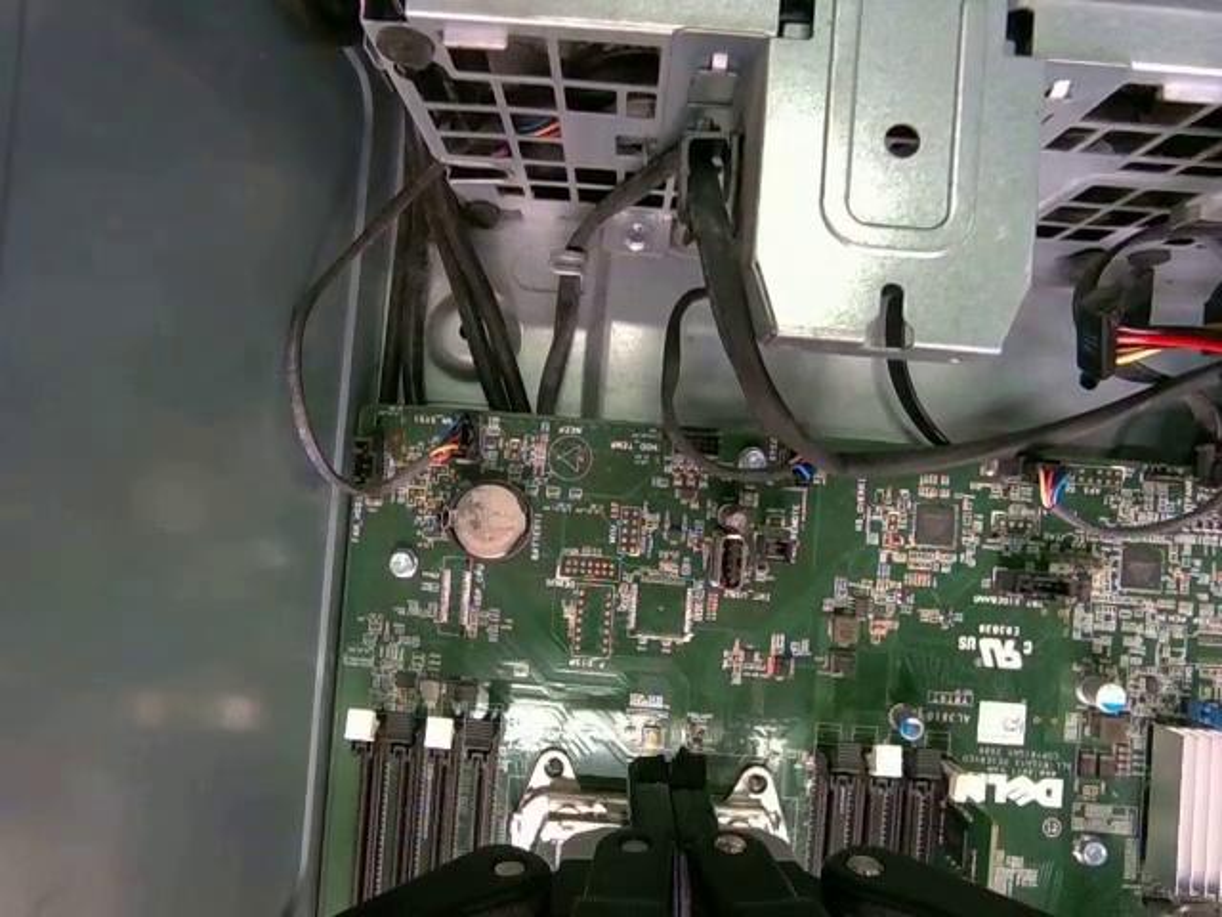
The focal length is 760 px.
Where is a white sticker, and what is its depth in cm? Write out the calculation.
Position in the image: (999, 721)
Edges: (977, 721), (1025, 725)
Size in pixels = √((1025 − 977)² + (725 − 721)²) = 48 px
Actual size ≈ 1.3 cm
Depth = focal length × actual size / size in pixels = 760 × 1.3 / 48 = 20.6 cm
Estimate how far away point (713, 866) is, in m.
0.104
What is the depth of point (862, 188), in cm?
12.9
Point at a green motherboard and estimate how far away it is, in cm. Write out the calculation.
Position in the image: (575, 593)
Edges: (338, 658), (1181, 719)
Size in pixels = √((1181 − 338)² + (719 − 658)²) = 845 px
Actual size ≈ 23.5 cm
Depth = focal length × actual size / size in pixels = 760 × 23.5 / 845 = 21.1 cm
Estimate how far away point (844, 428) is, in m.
0.224
